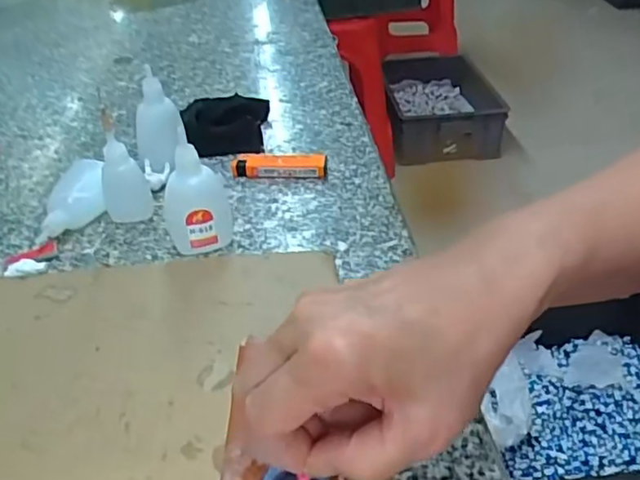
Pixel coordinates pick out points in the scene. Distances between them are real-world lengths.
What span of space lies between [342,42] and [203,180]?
1421 mm

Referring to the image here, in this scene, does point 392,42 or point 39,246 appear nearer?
point 39,246

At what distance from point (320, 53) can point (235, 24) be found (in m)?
0.177

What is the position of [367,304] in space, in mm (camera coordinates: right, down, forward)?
(18, 25, 231)

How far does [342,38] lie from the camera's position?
1704mm

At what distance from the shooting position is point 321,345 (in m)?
0.217

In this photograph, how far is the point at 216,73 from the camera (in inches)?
27.95

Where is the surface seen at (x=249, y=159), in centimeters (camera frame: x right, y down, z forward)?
(-6.0, -6.8, 50.8)

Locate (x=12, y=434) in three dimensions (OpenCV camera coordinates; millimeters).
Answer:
(-160, 101, 311)

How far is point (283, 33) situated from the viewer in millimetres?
810

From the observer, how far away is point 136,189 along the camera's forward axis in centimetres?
47.0

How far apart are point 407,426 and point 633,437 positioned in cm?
84.2

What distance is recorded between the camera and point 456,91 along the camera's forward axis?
2254 mm

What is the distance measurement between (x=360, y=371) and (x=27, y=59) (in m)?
0.754

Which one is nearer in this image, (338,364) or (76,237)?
(338,364)

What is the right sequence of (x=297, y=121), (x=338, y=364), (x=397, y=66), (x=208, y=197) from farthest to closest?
1. (x=397, y=66)
2. (x=297, y=121)
3. (x=208, y=197)
4. (x=338, y=364)

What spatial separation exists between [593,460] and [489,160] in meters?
1.301

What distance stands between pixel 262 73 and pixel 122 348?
442 mm

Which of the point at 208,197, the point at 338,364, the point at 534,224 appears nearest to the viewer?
the point at 338,364

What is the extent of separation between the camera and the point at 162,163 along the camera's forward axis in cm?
51.8

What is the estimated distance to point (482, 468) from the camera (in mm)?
288

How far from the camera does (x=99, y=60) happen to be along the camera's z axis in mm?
765

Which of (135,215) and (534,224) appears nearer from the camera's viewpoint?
(534,224)
